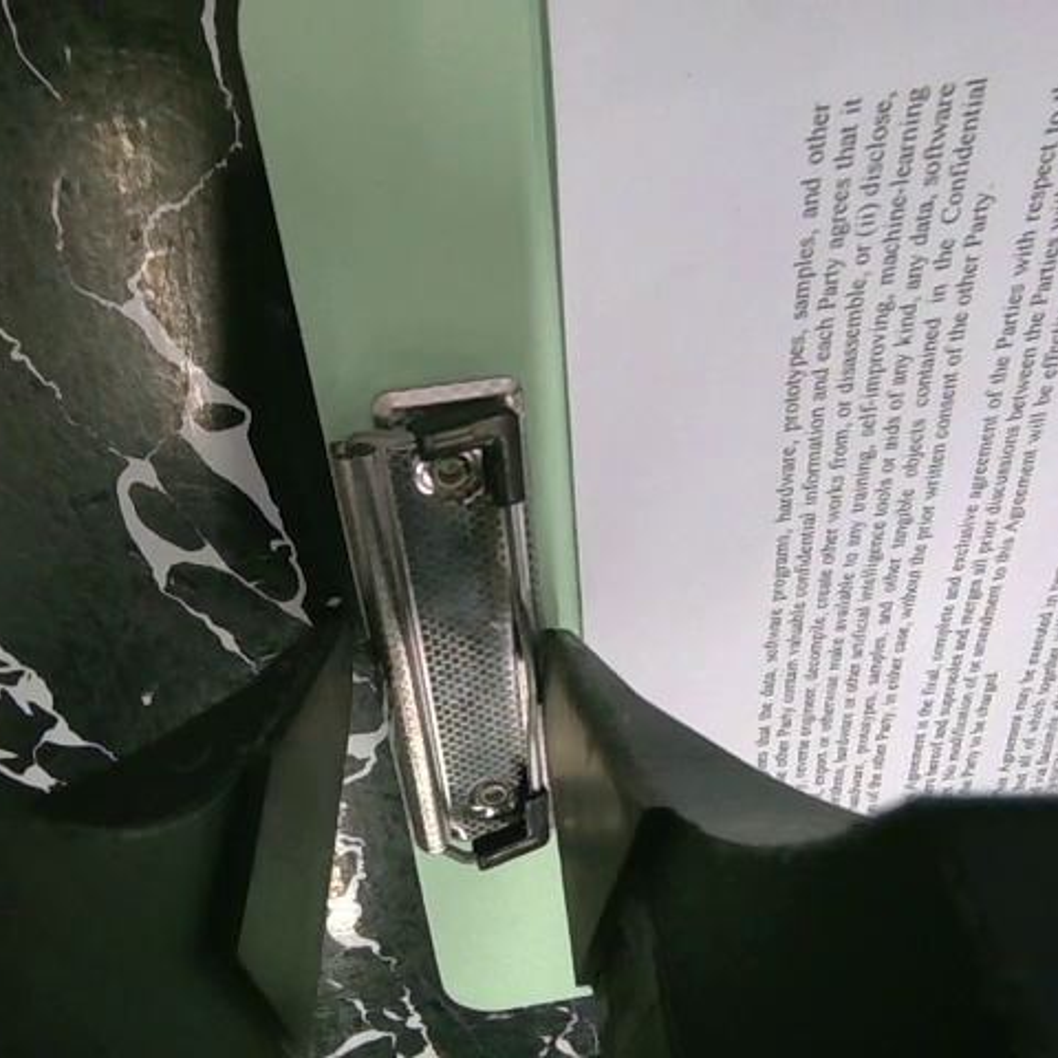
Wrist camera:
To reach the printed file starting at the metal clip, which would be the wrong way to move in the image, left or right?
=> left
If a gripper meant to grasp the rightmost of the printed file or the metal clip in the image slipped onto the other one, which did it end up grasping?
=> the metal clip
